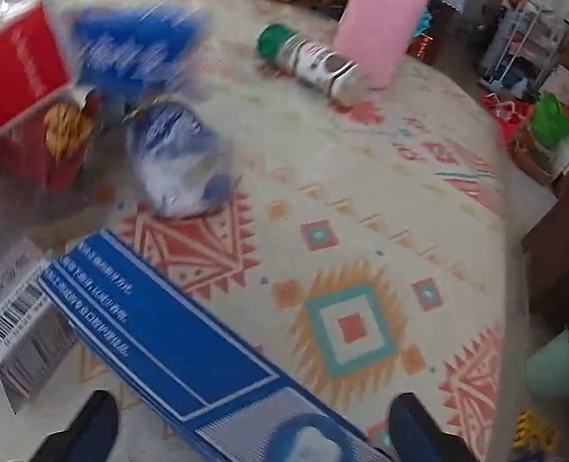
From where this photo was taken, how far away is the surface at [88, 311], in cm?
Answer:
~9.6 centimetres.
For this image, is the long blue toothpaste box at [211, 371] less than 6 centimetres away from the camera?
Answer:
Nope.
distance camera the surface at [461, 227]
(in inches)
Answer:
~9.7 inches.
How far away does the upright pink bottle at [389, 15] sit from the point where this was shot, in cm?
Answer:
~29.9 centimetres.
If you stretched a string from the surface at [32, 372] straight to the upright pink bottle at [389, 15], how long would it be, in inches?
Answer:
~14.5 inches.
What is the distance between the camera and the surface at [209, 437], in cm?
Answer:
~8.4 centimetres.
